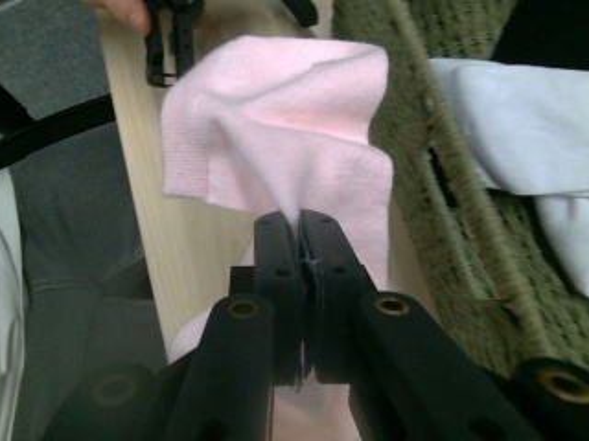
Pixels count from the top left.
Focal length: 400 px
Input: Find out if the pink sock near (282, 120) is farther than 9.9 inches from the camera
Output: Nope.
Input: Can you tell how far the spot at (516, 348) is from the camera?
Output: Roughly 6.9 inches.
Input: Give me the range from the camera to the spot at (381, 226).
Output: Roughly 5.4 inches.
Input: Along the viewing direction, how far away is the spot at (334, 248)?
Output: Roughly 3.5 inches.
